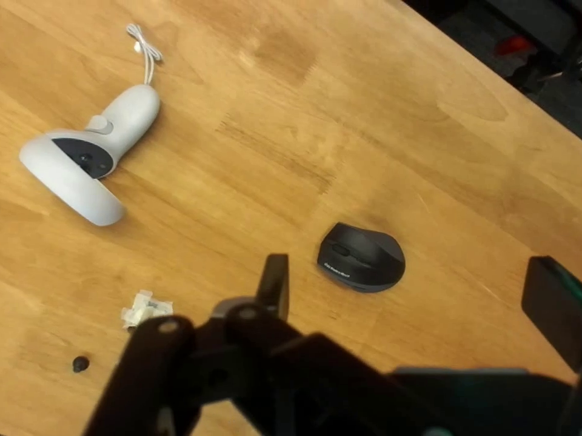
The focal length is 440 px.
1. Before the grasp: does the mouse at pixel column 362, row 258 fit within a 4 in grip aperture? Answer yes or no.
yes
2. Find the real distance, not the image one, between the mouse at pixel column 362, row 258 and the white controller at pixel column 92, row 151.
28.1 cm
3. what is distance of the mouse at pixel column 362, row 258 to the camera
47.9 cm
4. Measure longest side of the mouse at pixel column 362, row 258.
10.0 cm
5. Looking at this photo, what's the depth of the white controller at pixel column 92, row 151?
40.1 cm
